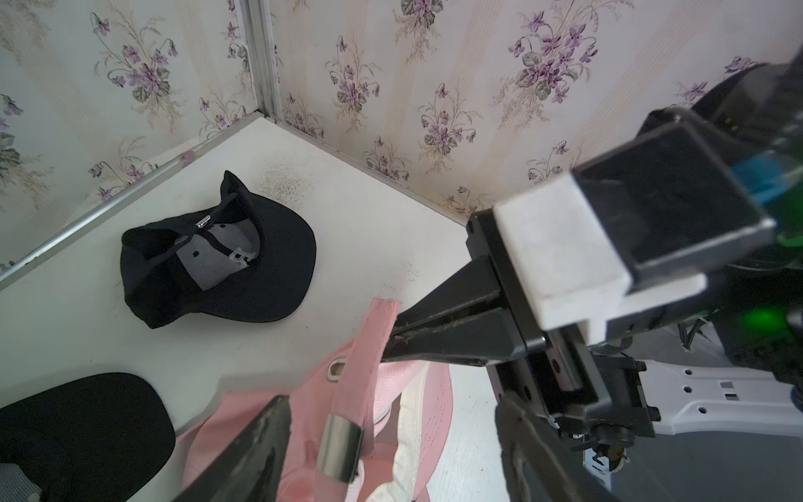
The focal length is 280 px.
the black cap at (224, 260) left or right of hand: Left
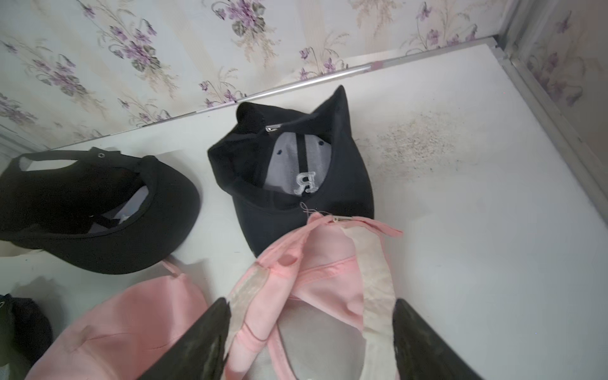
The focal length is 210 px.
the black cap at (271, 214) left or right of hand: Left
